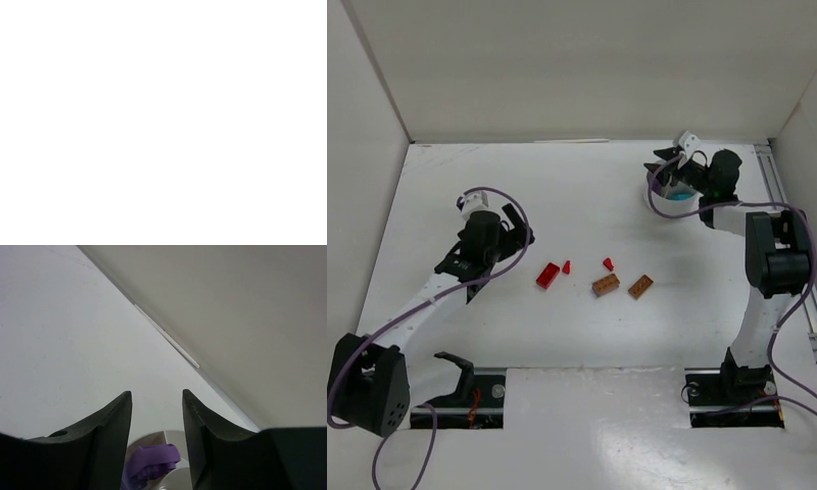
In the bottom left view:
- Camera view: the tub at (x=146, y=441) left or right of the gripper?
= left
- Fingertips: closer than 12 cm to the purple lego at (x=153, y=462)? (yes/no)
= yes
